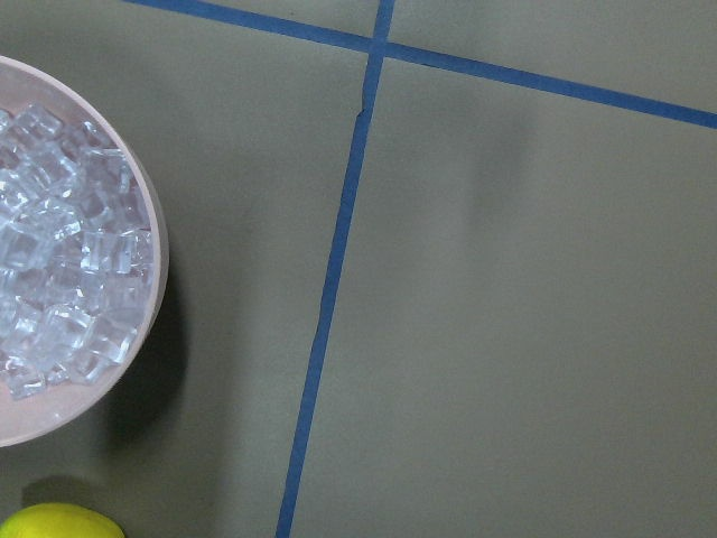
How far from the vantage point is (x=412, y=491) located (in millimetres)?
378

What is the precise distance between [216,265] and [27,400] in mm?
135

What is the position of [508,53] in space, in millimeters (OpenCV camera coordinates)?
(102, -147, 355)

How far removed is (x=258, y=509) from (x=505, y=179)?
29.4cm

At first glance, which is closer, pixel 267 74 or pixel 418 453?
pixel 267 74

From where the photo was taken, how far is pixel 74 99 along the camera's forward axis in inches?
10.02

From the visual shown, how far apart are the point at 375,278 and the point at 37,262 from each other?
20.8cm

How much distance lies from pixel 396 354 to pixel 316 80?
0.20 m

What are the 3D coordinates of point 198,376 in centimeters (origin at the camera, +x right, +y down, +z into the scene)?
(-11.3, 7.6, 36.4)

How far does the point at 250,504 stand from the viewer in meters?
0.37

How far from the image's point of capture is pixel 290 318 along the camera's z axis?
36.4 cm

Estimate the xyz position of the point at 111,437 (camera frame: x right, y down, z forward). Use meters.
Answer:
(-0.175, 0.120, 0.364)

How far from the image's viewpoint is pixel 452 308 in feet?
1.21

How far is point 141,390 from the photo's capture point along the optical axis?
1.190 feet

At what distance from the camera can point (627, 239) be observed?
369 millimetres

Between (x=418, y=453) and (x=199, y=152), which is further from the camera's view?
(x=418, y=453)

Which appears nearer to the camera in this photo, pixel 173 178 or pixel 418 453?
pixel 173 178

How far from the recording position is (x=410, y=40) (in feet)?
1.15

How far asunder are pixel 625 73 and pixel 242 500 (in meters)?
0.41

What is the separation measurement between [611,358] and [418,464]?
0.525ft

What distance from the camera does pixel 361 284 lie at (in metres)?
0.36
